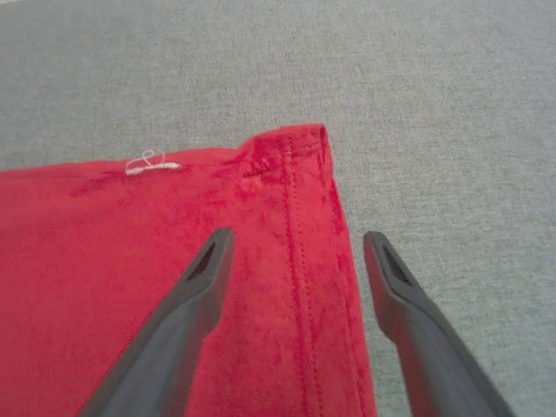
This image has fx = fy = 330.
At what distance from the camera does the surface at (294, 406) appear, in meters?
Close to 0.104 m.

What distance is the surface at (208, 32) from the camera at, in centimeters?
The camera is 20.6 cm from the surface at (208, 32).

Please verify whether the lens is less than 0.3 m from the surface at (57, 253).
Yes.

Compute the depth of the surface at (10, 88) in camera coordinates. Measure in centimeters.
It's 19.2 cm away.

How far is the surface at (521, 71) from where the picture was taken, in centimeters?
It's 17.4 cm away.

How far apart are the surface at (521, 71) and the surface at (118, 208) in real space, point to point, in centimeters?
Best guess: 21.9 cm.

